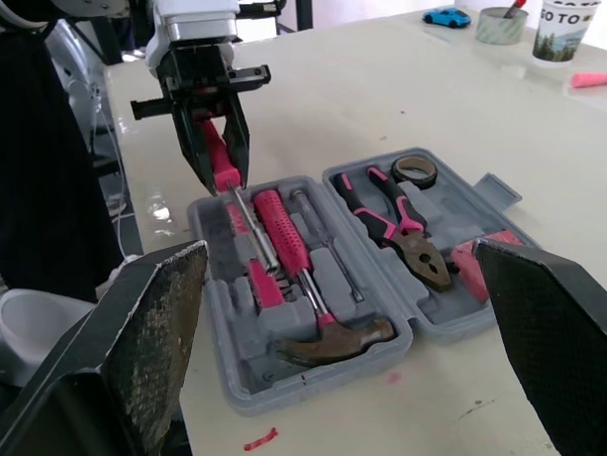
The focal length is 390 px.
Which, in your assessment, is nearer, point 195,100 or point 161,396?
point 161,396

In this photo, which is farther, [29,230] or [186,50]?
[29,230]

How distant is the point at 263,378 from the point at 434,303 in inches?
4.99

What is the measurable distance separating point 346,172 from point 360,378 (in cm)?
20.4

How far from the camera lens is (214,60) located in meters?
0.266

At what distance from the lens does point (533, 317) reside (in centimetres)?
7.6

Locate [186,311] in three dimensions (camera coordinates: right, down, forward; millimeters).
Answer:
(-25, 18, 84)

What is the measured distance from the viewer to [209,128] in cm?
30.8

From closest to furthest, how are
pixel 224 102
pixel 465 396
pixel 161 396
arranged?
pixel 161 396 < pixel 465 396 < pixel 224 102

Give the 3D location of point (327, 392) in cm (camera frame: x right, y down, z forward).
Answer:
(1.4, 9.8, 23.2)

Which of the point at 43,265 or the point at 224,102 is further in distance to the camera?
the point at 43,265

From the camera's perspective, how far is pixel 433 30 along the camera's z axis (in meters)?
0.788

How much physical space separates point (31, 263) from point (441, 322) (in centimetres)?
91.2

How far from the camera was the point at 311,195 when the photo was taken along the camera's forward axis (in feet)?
1.158

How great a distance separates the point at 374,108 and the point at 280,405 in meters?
0.421

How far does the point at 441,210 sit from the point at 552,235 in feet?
0.327

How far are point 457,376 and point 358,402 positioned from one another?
0.066 metres

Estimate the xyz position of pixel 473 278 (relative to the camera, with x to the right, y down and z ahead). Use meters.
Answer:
(0.121, 0.035, 0.273)

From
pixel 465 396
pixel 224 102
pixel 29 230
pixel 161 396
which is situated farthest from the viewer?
pixel 29 230

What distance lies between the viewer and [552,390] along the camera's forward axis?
0.071 metres

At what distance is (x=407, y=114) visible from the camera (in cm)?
51.5

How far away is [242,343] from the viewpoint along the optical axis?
250 millimetres

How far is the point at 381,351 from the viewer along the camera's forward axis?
0.234 m
